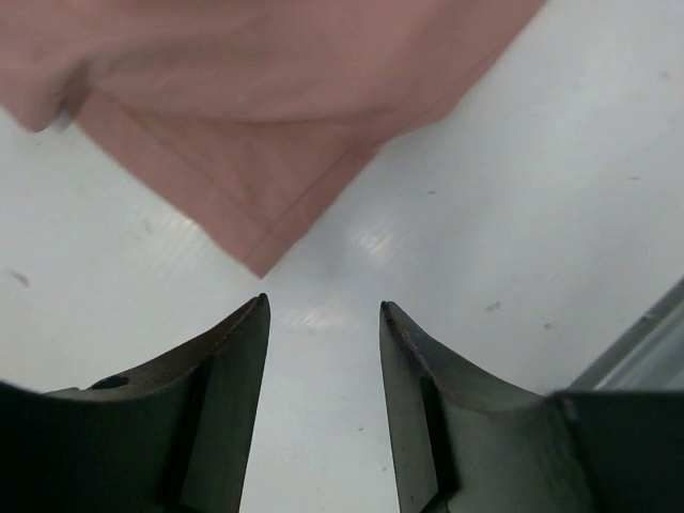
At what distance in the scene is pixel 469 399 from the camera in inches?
2.62

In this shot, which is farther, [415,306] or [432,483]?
[415,306]

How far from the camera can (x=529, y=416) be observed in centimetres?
3.9

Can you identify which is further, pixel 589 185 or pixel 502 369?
pixel 502 369

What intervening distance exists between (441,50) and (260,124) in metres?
0.106

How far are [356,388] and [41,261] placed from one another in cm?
20.2

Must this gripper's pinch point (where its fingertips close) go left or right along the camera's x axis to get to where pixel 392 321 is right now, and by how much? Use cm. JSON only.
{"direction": "right", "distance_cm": 2.1}

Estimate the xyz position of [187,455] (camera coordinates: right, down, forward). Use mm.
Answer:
(-27, 34, 73)

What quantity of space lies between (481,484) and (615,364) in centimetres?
28.8

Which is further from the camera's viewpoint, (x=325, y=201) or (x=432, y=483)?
(x=325, y=201)

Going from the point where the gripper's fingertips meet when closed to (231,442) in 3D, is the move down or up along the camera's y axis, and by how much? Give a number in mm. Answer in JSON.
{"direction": "down", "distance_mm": 27}

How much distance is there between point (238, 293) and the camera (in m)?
0.249

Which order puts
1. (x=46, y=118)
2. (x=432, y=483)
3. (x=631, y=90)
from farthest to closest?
(x=631, y=90) > (x=46, y=118) > (x=432, y=483)

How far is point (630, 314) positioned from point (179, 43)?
1.045ft

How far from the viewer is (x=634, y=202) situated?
10.04 inches

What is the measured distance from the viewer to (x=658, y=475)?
30 millimetres

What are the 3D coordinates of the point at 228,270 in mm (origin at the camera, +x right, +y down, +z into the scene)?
(-66, 7, 246)

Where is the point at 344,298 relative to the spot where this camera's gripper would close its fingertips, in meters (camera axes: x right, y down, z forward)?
(0.008, 0.006, 0.106)

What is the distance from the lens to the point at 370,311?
0.850 ft

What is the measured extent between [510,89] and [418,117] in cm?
5.4

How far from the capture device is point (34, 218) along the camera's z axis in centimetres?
23.0

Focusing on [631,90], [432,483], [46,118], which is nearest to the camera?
[432,483]

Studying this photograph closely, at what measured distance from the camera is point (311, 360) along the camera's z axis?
264 millimetres

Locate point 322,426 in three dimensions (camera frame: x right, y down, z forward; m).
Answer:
(-0.012, 0.111, 0.276)

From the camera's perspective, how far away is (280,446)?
0.277 meters

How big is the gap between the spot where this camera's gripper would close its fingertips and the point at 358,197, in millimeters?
108

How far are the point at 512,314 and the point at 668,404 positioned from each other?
0.250m
